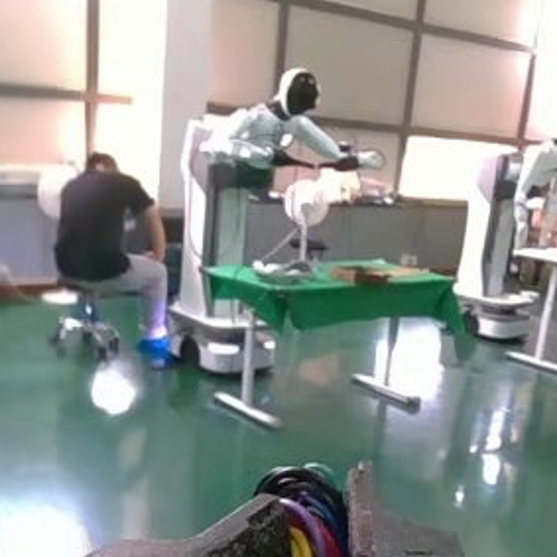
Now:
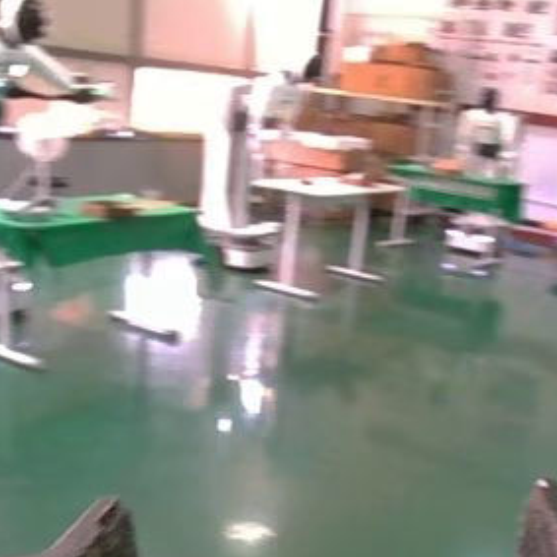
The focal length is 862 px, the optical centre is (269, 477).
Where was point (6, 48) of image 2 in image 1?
[280, 119]
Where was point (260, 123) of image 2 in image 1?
[527, 191]
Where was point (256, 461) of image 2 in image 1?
[489, 541]
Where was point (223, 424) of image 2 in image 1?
[457, 498]
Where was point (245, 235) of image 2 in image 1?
[499, 304]
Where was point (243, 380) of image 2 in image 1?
[482, 454]
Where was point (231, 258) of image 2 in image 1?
[482, 327]
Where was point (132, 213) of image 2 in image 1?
[382, 279]
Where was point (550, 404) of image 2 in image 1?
out of view
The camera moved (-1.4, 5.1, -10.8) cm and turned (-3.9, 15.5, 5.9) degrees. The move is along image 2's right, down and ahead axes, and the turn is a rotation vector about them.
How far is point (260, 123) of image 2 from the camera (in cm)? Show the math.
Match in image 1: (527, 191)
Lens distortion: small
With the camera's turn undone = (527, 191) rotated by (3.9, -15.5, -5.9) degrees = (257, 123)
Disparity in x = 257 - 260 = -3 px, too small to triangulate
Depth by eye: about 621.5 cm
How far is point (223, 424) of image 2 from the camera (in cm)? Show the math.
Match in image 1: (457, 498)
Lens distortion: small
With the camera's turn undone = (457, 498) rotated by (3.9, -15.5, -5.9) degrees = (219, 432)
Disparity in y = 432 - 424 = 8 px, too small to triangulate
Depth by eye: about 366.3 cm
